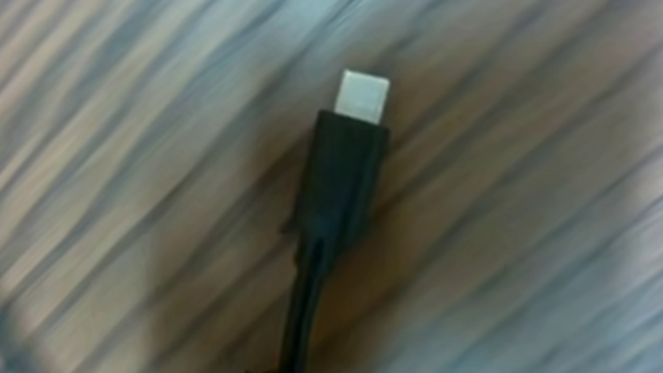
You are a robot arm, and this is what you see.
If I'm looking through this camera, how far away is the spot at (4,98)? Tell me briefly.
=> Looks like 3.7 inches.
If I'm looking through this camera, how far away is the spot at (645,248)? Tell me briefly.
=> Looks like 3.6 inches.
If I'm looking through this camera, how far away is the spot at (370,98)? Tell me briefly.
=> Looks like 3.5 inches.
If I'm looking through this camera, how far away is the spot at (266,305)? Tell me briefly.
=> Looks like 3.9 inches.
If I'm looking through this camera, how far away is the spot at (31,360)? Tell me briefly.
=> Looks like 4.1 inches.
